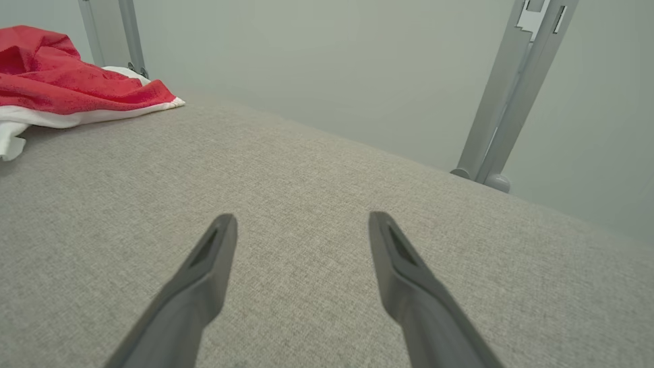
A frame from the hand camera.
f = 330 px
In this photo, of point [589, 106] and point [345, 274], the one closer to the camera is point [345, 274].
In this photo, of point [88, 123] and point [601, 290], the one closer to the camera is point [601, 290].
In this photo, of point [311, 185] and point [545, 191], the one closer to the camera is point [311, 185].
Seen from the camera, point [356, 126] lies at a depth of 26.7 inches.
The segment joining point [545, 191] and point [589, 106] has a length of 5.6 inches.
